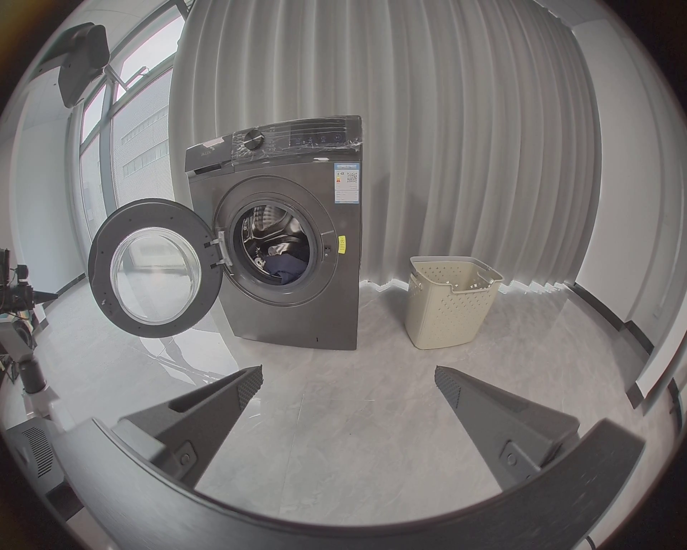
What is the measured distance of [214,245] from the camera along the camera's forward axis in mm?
541

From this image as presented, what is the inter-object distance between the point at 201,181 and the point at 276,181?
274mm

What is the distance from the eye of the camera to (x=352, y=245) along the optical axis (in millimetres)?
542

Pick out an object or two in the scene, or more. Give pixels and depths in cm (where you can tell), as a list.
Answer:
- basket (452, 301): 62.3 cm
- stand (17, 341)

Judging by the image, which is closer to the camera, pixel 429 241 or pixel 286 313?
pixel 286 313

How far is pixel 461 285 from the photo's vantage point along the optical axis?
870 mm

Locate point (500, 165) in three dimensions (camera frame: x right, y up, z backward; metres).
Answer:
(0.927, 0.651, -0.797)

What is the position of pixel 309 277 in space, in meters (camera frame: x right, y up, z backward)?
(-0.115, -0.010, -0.613)

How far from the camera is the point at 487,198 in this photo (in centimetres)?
89.4

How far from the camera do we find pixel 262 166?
450 mm

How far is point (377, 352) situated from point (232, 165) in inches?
34.11

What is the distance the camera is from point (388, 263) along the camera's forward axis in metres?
1.19

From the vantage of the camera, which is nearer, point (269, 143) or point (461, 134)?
point (269, 143)

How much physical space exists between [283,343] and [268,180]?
0.65m

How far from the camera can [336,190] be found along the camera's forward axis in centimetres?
47.3

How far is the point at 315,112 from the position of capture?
29.15 inches

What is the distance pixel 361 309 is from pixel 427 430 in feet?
2.22

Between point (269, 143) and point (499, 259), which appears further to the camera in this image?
point (499, 259)
